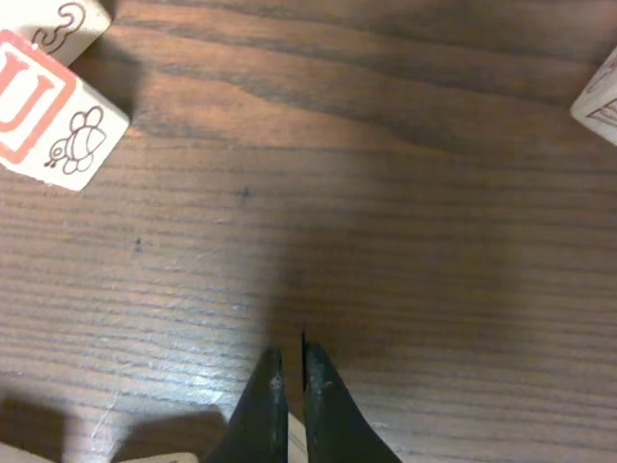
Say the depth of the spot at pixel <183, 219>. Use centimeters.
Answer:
Maybe 13.1 cm.
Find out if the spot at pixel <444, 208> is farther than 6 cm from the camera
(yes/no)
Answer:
yes
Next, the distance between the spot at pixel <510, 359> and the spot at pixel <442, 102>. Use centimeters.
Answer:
I'd say 7.9 cm.
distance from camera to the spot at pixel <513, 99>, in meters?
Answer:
Estimated at 0.132 m.
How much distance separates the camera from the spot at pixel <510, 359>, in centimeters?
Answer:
That's 12.4 cm.
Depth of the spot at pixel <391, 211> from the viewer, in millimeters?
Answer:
Looks like 129 mm.
